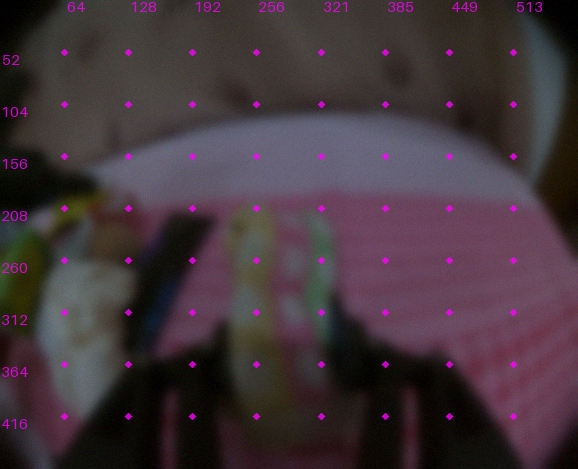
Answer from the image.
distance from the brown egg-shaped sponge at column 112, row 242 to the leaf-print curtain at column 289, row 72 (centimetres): 31
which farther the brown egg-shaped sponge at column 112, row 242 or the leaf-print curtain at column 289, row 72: leaf-print curtain
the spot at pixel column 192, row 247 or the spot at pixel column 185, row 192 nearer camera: spot at pixel column 192, row 247
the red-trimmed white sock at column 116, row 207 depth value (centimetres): 15
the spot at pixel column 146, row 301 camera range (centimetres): 12
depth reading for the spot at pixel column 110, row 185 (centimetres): 15
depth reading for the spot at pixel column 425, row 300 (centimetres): 12
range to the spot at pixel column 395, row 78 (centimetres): 26
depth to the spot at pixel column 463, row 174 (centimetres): 20
